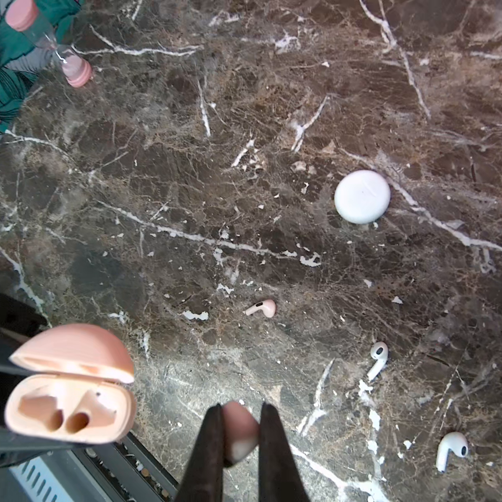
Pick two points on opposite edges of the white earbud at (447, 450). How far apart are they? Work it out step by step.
Physical size ≈ 2.7 cm
Edge pixels: (436, 459), (465, 438)
Size in the image = √((465 − 436)² + (459 − 438)²) = 36 px
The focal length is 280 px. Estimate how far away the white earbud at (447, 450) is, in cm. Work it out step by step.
Depth = focal length × physical size ÷ size in the image = 280 × 2.7 ÷ 36 = 21.0 cm
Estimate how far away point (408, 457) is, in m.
0.23
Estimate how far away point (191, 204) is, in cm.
34.4
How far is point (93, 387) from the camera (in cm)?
11.5
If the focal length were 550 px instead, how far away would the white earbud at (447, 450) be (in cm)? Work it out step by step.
Depth = focal length × physical size ÷ size in the image = 550 × 2.7 ÷ 36 = 41.2 cm
